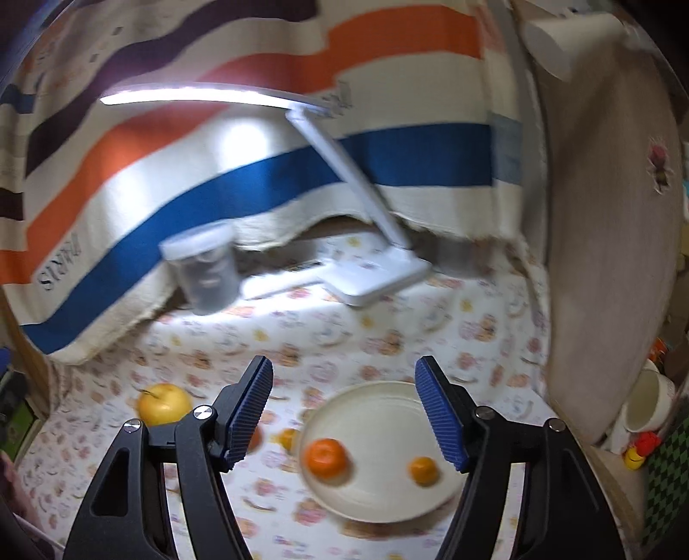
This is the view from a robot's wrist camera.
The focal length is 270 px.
In terms of depth, which comes first from the camera: point (508, 364) or point (544, 142)? Tell me briefly.
Point (544, 142) is closest.
Which of the two, point (259, 132) or point (298, 149), is further from the camera? Tell me briefly.
Point (298, 149) is the more distant one.
i need the depth for point (118, 261)
Report lengths in m. Tell me briefly.
Close to 0.247 m.
What's the range from the camera to point (301, 160) (m)? Tell me briefly.
Its depth is about 0.318 m.
For this image, determine the depth of point (268, 198). Report lengths in m. Tell me briefly.
It's roughly 0.295 m from the lens.
